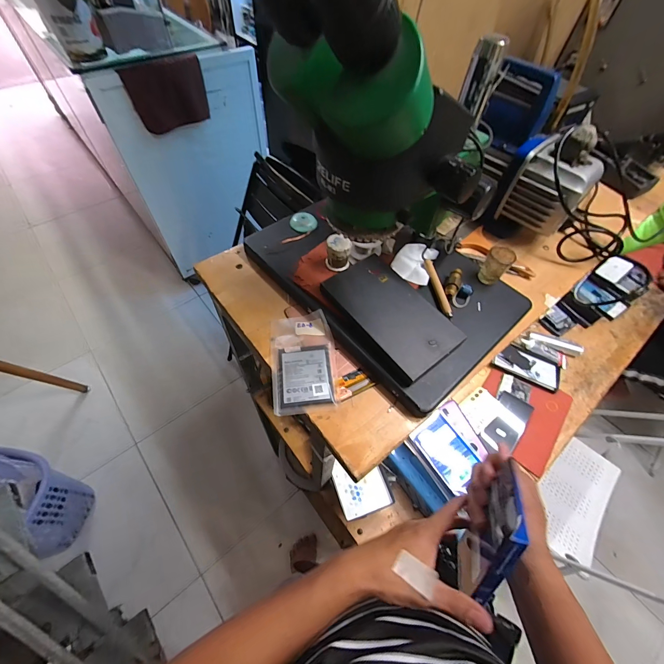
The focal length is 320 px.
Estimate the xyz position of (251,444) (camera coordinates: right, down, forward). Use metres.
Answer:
(-0.344, 0.481, 1.348)

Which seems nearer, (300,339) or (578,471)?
(300,339)

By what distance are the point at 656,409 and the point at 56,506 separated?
218.2 centimetres

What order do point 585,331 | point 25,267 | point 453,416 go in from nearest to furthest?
point 453,416
point 585,331
point 25,267

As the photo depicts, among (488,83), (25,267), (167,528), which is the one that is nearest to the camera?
(488,83)

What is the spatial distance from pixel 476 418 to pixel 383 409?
0.485 meters

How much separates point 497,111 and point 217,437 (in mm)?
1394

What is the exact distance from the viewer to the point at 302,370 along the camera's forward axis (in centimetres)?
39.6

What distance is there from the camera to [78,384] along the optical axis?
1.465 meters

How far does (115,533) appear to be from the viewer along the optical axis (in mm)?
1185

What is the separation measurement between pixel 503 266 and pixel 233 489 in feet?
4.203

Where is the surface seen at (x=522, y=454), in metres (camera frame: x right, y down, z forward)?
(0.437, 0.281, 0.723)

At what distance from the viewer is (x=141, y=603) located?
3.479 ft

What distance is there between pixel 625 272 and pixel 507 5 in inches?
29.89

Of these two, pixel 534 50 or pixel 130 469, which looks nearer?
pixel 534 50

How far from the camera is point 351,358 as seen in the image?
0.415 m

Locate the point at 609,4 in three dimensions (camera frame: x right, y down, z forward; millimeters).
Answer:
(493, -581, 561)

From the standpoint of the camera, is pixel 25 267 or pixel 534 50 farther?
pixel 25 267

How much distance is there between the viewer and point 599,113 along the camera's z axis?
2.117ft

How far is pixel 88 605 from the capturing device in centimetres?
74.7

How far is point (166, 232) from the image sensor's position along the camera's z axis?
1442mm

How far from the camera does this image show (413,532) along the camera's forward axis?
34.3 centimetres

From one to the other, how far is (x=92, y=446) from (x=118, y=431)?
10.4 cm
